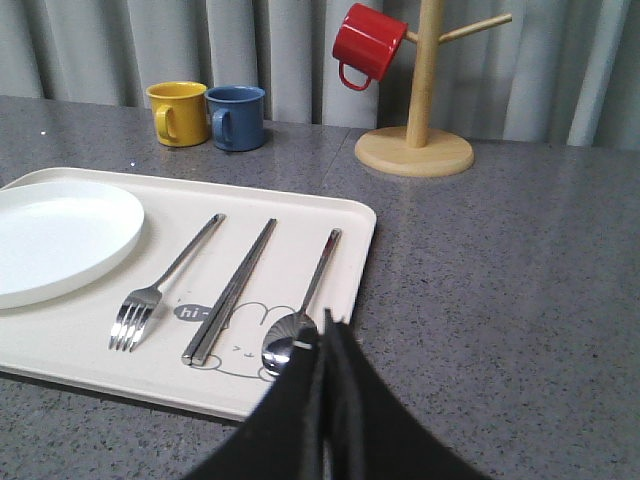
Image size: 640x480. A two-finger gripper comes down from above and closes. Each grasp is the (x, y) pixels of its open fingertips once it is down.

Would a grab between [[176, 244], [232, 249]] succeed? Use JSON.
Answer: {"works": false, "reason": "off_balance"}

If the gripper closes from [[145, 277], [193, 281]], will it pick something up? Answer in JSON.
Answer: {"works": true}

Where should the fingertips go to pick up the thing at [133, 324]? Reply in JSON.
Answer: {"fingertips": [[158, 270], [190, 275]]}

